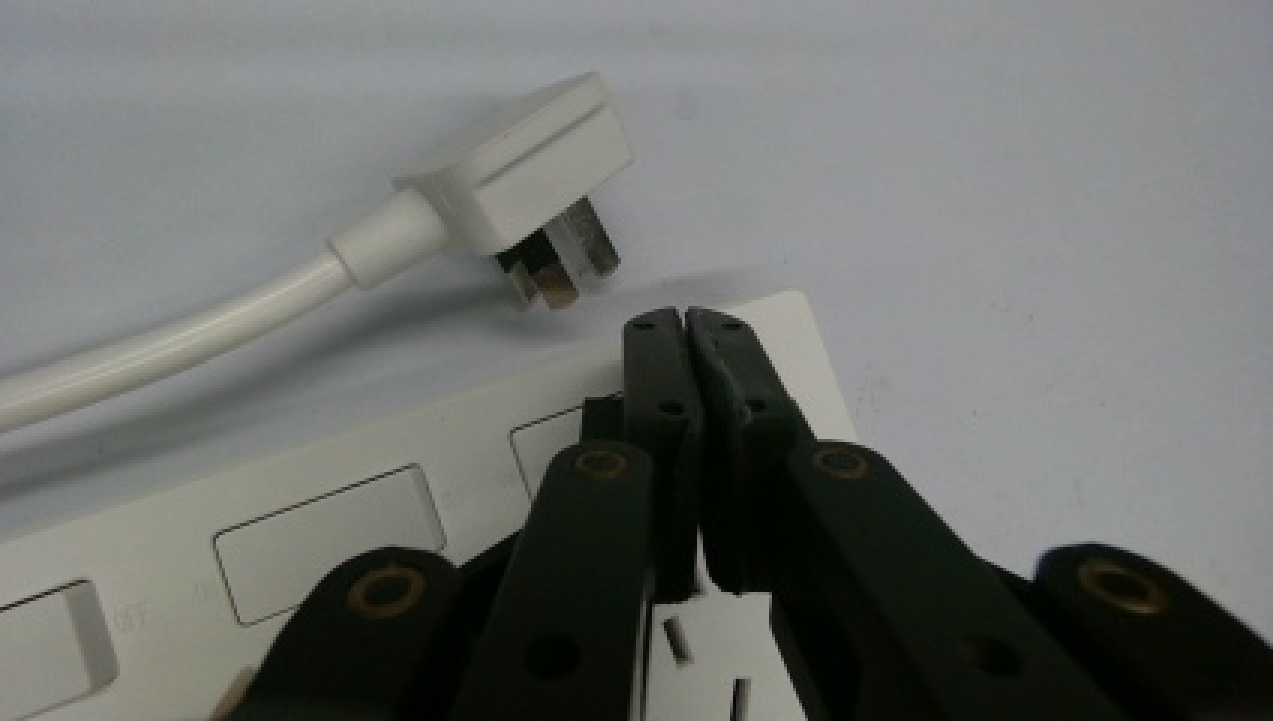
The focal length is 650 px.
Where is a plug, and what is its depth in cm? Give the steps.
Location: (505, 181)
Edge pixels: (471, 249), (625, 139)
Size in pixels = sqrt((625 - 471)**2 + (249 - 139)**2) = 189 px
Actual size ~ 3.2 cm
Distance from the camera = focal length * actual size / size in pixels = 650 * 3.2 / 189 = 11.0 cm
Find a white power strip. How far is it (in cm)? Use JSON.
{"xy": [151, 590], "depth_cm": 8.8}
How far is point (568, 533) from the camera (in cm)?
6.1
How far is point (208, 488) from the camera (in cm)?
9.2
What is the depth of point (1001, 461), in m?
0.162
